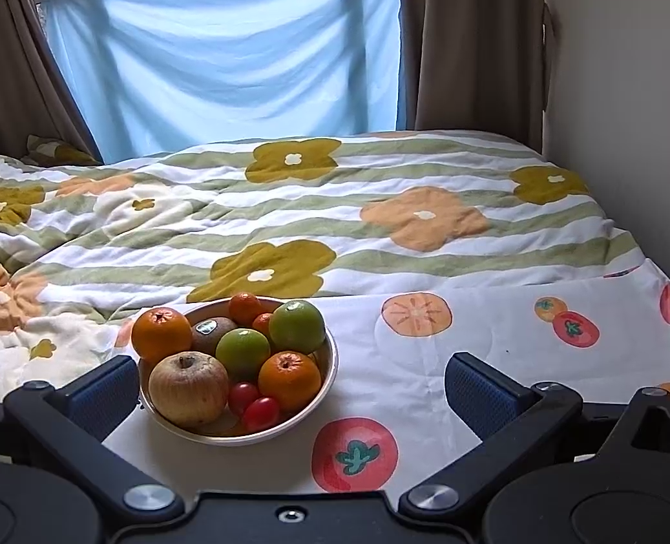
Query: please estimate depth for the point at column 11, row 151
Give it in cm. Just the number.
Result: 149.2
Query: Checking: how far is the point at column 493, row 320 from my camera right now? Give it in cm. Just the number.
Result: 53.1
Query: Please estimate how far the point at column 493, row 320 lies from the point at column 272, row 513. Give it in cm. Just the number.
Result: 50.8
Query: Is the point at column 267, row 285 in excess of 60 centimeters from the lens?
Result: Yes
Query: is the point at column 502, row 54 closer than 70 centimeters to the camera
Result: No
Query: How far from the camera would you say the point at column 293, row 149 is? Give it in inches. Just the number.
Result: 54.1
